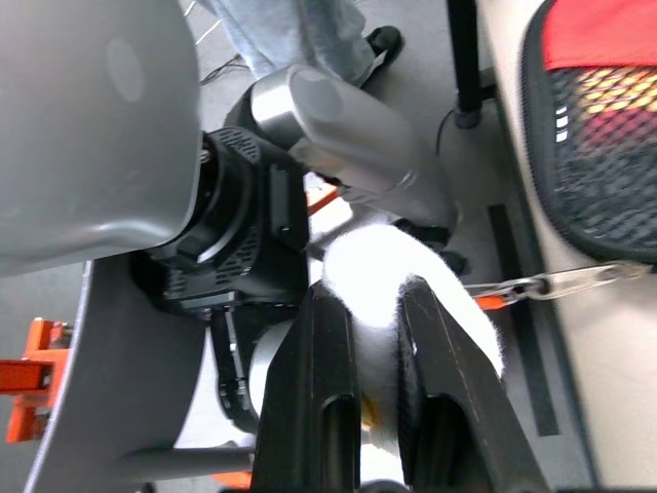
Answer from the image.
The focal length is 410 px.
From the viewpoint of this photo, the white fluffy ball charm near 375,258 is 8.6 cm away.
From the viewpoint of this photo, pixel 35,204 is 10.3 cm away.
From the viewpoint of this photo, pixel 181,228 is 13.2 cm away.
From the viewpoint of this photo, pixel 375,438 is 8.2 cm away.
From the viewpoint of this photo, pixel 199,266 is 15.7 cm away.
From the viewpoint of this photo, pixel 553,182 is 17.3 cm away.
